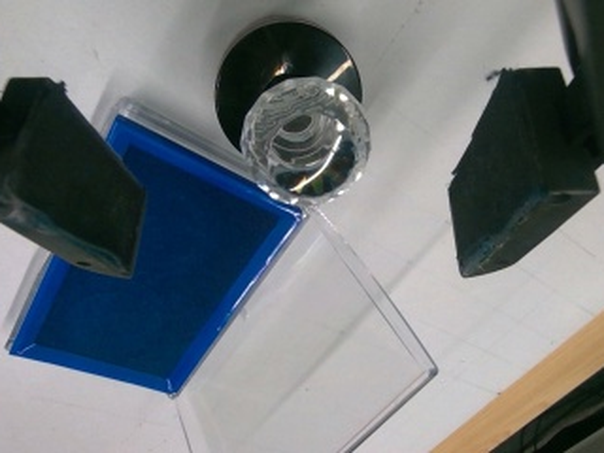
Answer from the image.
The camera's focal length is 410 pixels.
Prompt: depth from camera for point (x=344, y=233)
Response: 8.1 inches.

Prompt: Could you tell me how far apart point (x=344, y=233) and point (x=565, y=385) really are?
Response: 11.4 inches.

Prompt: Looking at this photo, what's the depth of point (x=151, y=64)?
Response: 6.1 inches.

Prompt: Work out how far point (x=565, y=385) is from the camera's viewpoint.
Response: 13.7 inches.

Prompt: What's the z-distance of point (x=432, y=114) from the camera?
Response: 7.0 inches.

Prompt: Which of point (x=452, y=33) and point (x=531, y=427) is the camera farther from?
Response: Point (x=531, y=427).

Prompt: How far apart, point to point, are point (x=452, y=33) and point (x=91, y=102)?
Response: 5.6 inches.

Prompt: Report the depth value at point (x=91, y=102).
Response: 6.2 inches.

